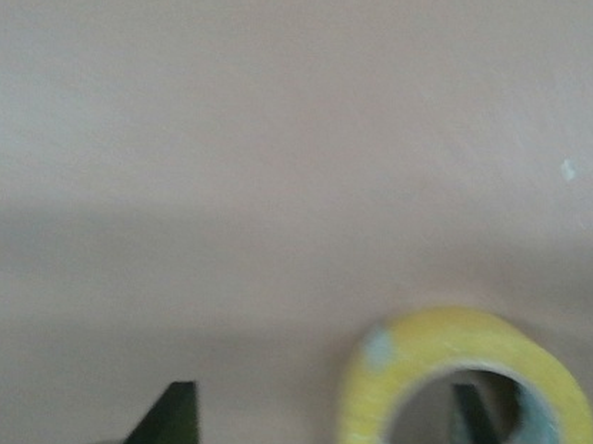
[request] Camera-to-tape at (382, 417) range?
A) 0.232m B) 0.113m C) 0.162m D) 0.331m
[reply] A
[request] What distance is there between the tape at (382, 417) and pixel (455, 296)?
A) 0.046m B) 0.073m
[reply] B
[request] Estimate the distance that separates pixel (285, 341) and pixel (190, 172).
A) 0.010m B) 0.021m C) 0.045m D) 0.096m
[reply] D
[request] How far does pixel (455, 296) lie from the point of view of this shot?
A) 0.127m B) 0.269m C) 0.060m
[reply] B
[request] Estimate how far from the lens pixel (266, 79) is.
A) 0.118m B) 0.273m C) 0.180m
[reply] B
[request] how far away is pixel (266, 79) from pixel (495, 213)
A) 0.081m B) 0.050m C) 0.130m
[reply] C
